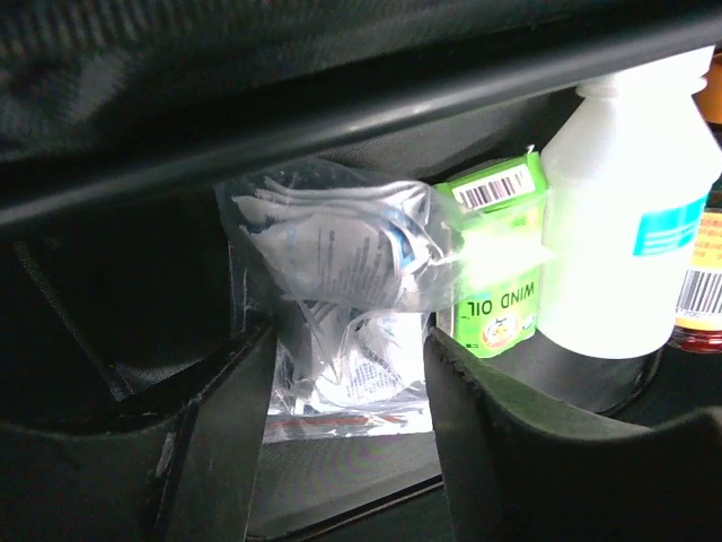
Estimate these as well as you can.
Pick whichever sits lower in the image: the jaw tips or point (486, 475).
point (486, 475)
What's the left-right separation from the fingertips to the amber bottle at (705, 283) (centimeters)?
right 12.0
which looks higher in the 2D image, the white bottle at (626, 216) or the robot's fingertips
the white bottle at (626, 216)
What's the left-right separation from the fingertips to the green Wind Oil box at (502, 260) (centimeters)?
right 4.6
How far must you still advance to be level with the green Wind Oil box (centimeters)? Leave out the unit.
0.6
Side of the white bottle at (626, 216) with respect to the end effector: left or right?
right
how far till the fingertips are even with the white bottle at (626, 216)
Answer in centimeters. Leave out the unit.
0.5
